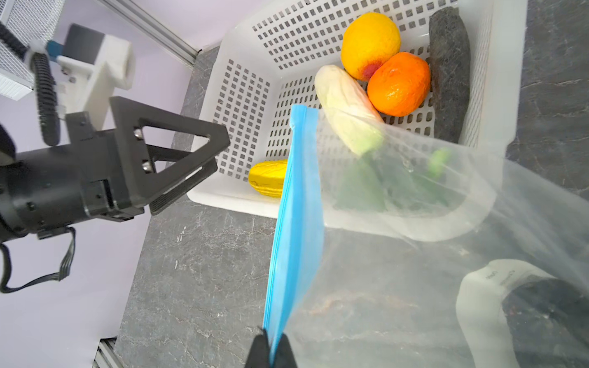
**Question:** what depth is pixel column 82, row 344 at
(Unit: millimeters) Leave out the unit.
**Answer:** 600

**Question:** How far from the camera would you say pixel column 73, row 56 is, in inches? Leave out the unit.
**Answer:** 7.7

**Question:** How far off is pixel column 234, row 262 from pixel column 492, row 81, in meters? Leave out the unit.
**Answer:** 0.369

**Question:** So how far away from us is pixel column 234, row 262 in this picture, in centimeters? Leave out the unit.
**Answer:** 42.9

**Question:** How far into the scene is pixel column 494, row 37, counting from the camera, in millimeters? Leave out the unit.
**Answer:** 198

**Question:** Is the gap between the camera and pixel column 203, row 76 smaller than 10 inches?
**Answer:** no

